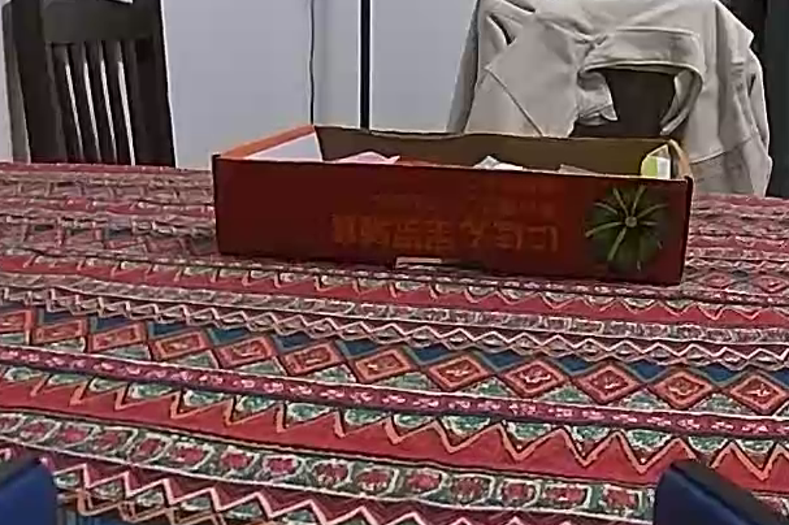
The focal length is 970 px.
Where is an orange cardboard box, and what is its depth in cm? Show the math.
Position in the image: (576, 208)
Opposite edges: (215, 185), (688, 212)
Apparent size = √((688 - 215)² + (212 - 185)²) = 474 px
Actual size ≈ 31.4 cm
Depth = focal length × actual size / apparent size = 970 × 31.4 / 474 = 64.3 cm
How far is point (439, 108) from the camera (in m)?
2.179
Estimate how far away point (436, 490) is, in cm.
32.6
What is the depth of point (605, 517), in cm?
30.2
